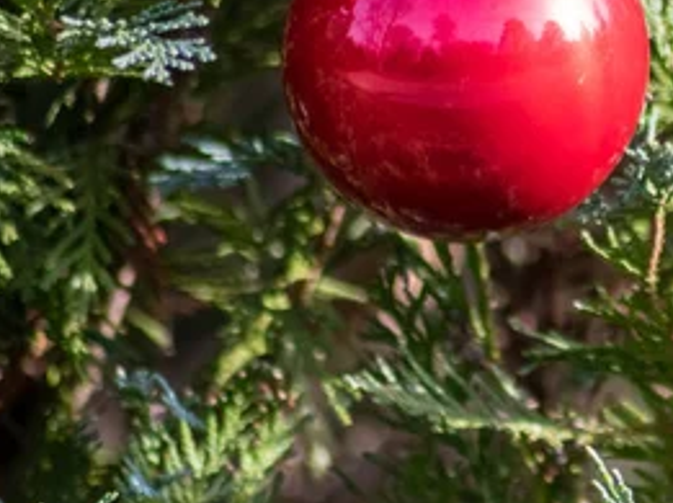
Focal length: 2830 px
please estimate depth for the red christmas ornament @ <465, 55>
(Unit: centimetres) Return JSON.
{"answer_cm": 44.0}
